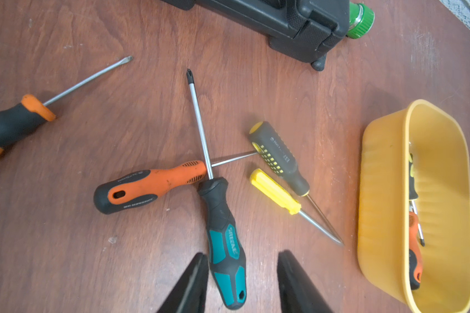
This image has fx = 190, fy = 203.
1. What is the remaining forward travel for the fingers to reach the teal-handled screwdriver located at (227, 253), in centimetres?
About 4.2 cm.
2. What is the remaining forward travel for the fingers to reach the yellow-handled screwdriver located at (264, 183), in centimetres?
About 9.7 cm.
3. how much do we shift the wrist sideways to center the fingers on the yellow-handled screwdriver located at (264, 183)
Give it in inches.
Roughly 0.8 in to the right for the yellow-handled screwdriver located at (264, 183).
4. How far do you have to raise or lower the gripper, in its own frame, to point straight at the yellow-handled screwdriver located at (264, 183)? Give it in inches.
The TCP, moving up or down in gripper coordinates to center on the yellow-handled screwdriver located at (264, 183), needs to go 1.0 in down.
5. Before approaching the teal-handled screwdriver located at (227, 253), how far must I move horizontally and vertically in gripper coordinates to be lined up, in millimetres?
To line the gripper up with the teal-handled screwdriver located at (227, 253) in its own frame, it should move 14 mm to the left and 54 mm down.
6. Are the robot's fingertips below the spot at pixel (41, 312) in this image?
No.
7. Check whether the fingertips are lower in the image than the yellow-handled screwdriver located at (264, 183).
Yes.
